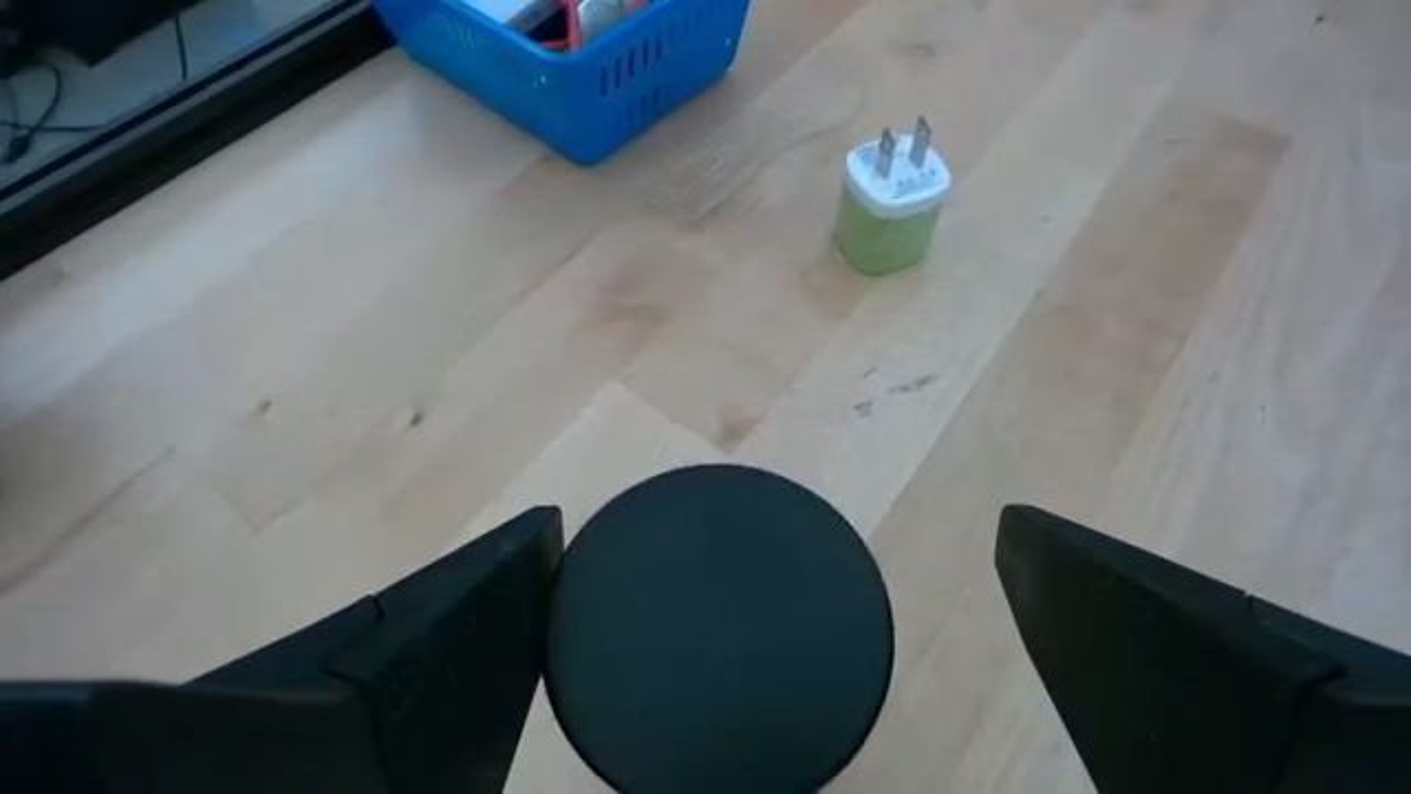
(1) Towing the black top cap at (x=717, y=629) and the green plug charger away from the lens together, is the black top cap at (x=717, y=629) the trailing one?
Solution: yes
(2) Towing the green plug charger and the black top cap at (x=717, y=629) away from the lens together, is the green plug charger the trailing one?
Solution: no
